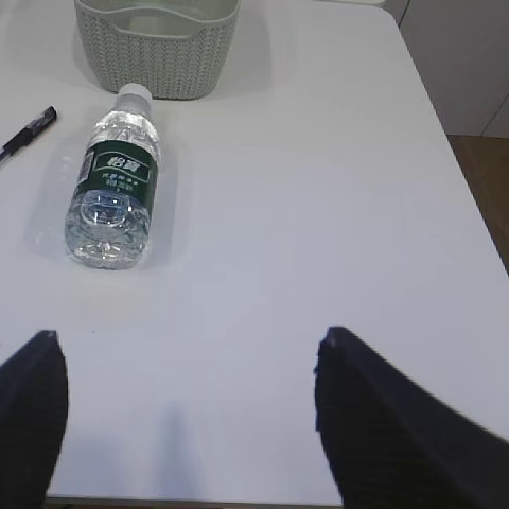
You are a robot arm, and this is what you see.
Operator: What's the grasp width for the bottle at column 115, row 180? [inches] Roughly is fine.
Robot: 2 in
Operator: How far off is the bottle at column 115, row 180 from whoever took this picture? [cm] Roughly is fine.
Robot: 37 cm
